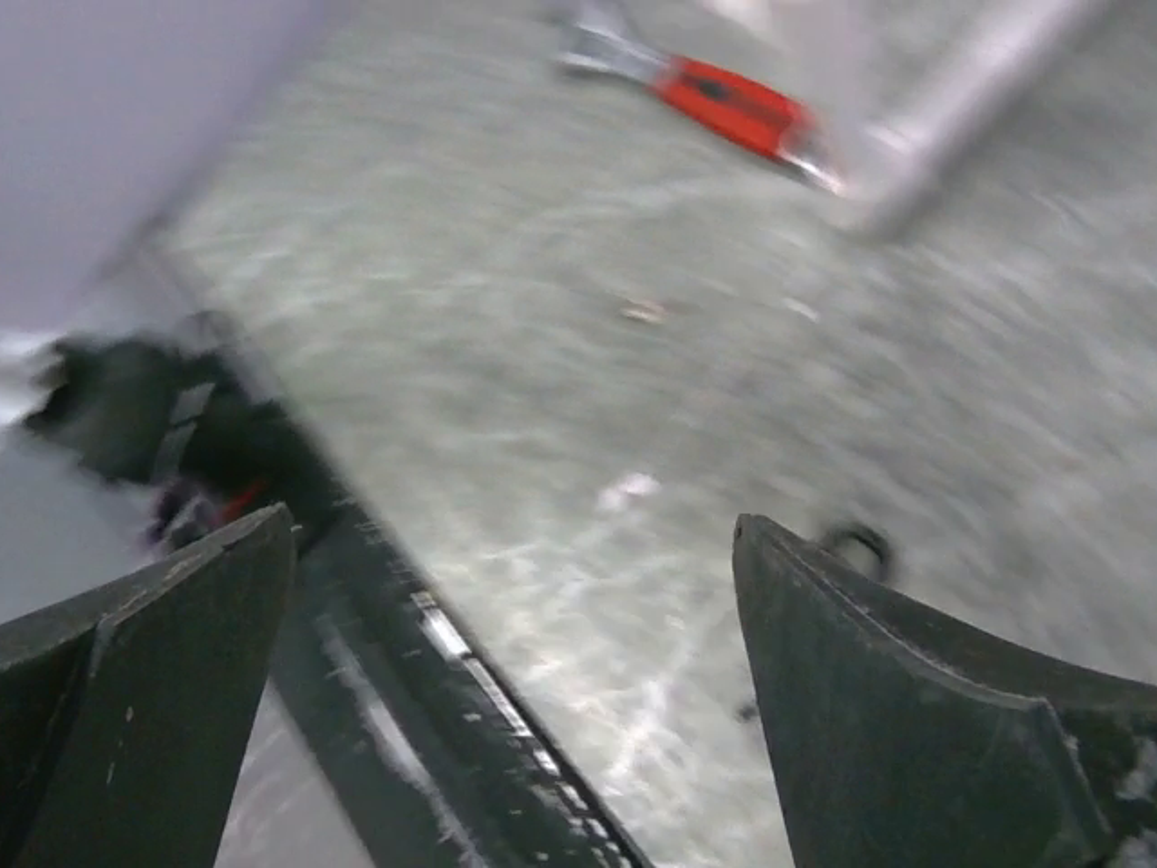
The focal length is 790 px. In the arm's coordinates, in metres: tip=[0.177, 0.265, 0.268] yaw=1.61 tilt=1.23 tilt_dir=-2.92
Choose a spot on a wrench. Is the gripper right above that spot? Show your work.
Wrench: pixel (725, 100)
Where the gripper would land: (787, 625)
Offset right in the image ≈ -0.003 m
Offset up in the image ≈ 0.294 m
Image right, in the arm's axes = (cos(yaw), sin(yaw)) = (cos(1.61), sin(1.61)) = (-0.039, 0.999)
Image up, in the arm's axes = (-sin(yaw), cos(yaw)) = (-0.999, -0.039)
Move = offset right * image right + offset up * image up = -0.003 * (-0.039, 0.999) + 0.294 * (-0.999, -0.039) = (-0.294, -0.014) m
Goal = tip + move = (0.177, 0.265) + (-0.294, -0.014) = (-0.117, 0.251) m
Distance to move = sqrt((-0.294)^2 + (-0.014)^2) = 0.294 m
Lined up (within 0.02 m)? 0.294 >= 0.02, so no
